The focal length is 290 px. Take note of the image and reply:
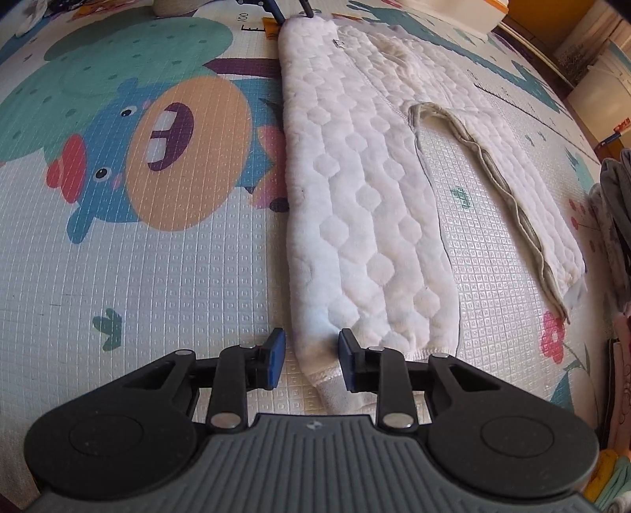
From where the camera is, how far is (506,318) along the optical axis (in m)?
0.218

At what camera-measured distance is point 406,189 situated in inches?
8.58

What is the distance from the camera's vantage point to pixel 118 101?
0.208 meters

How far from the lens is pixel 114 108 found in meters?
0.204

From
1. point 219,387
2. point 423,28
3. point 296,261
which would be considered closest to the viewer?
point 219,387

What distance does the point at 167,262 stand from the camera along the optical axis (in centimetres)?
17.2

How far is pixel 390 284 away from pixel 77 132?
30.2 cm

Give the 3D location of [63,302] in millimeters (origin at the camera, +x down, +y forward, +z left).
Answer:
(24, 145, 167)

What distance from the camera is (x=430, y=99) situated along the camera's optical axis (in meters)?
0.290

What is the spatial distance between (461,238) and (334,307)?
14.2cm

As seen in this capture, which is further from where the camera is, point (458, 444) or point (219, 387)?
point (219, 387)

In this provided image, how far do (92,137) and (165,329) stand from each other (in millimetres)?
190

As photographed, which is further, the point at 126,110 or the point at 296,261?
the point at 126,110

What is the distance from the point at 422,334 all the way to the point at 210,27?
43.2cm

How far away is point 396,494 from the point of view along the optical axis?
0.036 metres

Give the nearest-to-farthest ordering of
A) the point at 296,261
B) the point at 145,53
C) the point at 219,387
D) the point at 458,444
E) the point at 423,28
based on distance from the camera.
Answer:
the point at 458,444
the point at 219,387
the point at 296,261
the point at 145,53
the point at 423,28

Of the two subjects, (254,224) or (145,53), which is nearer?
(254,224)

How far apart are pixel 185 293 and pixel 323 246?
9.1 centimetres

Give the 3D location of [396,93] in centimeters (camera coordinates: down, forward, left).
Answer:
(-18.9, 27.3, -9.4)

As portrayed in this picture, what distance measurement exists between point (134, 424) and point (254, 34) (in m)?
0.409

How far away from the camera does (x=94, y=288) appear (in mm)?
154

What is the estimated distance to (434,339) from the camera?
18.0 centimetres

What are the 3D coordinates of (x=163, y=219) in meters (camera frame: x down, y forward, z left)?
(-0.032, 0.181, 0.101)
